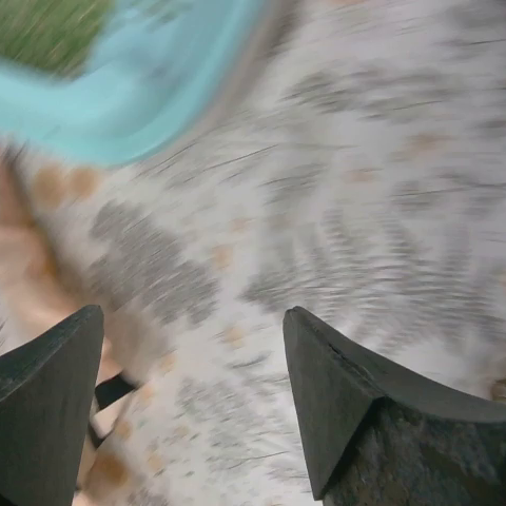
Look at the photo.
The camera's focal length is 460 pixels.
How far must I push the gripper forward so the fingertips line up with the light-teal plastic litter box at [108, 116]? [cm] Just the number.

12.9

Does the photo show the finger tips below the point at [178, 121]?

yes

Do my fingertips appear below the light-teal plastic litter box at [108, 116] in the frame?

yes

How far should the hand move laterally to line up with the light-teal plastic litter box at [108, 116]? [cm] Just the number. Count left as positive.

+4.5

